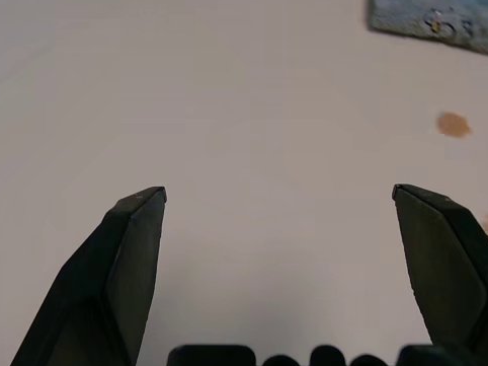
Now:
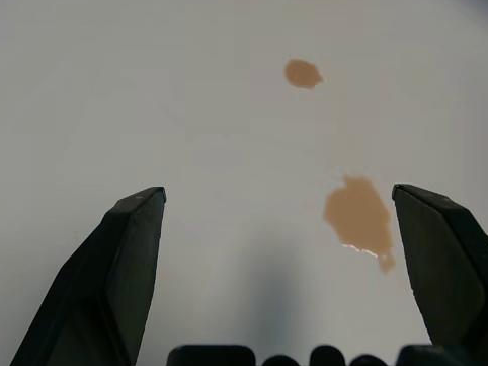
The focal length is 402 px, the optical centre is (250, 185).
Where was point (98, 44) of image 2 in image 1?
[285, 97]
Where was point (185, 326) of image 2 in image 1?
[353, 338]
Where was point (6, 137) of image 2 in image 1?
[219, 169]
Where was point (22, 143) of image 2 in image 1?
[231, 174]
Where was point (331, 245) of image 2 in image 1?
hidden
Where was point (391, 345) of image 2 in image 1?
out of view
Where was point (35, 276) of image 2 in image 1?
[241, 278]
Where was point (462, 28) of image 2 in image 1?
out of view
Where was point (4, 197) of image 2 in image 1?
[219, 214]
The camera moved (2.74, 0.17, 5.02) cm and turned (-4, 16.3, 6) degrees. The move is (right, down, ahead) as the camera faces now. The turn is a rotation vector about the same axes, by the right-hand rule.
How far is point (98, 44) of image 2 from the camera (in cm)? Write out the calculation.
Same point in image 1: (285, 97)
Lens distortion: small
Corrected for the turn = (285, 97) rotated by (4, -16.3, -6) degrees = (158, 68)
Shift in x = 158 - 98 = 60 px
Pixels from centre = 158 - 250 = -92 px
Depth = (focal length * move right - pixels from centre * move ahead) / shift = (402 * 2.74 - (-92) * 5.02) / 60 = (1101.48 - (-461.84)) / 60 = 1563.32 / 60 = 26.1 cm
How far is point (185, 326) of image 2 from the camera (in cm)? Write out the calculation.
Same point in image 1: (353, 338)
Lens distortion: small
Corrected for the turn = (353, 338) rotated by (4, -16.3, -6) degrees = (249, 297)
Shift in x = 249 - 185 = 64 px
Pixels from centre = 249 - 250 = -1 px
Depth = (focal length * move right - pixels from centre * move ahead) / shift = (402 * 2.74 - (-1) * 5.02) / 64 = (1101.48 - (-5.02)) / 64 = 1106.5 / 64 = 17.3 cm
